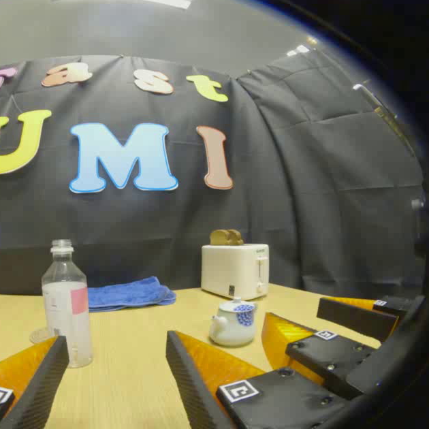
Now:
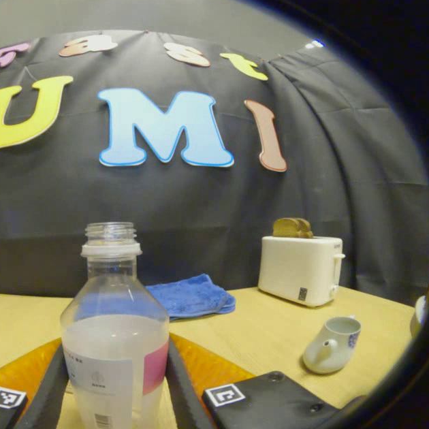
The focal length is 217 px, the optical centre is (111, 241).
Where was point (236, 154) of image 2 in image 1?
[182, 178]
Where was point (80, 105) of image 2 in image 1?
[56, 137]
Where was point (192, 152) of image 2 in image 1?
[142, 179]
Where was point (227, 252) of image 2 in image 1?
[173, 259]
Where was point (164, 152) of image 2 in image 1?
[120, 180]
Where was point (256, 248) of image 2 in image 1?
[198, 255]
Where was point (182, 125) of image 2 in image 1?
[136, 156]
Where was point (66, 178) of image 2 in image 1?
[43, 202]
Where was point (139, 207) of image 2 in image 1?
[100, 224]
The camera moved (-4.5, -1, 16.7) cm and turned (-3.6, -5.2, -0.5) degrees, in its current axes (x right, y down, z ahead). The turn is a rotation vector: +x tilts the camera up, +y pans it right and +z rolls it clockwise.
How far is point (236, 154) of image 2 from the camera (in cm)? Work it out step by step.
In image 1: (182, 178)
Lens distortion: too large to triangulate
Depth by eye: about 52.6 cm
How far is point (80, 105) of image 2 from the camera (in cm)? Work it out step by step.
In image 1: (56, 137)
Lens distortion: too large to triangulate
Depth by eye: about 52.9 cm
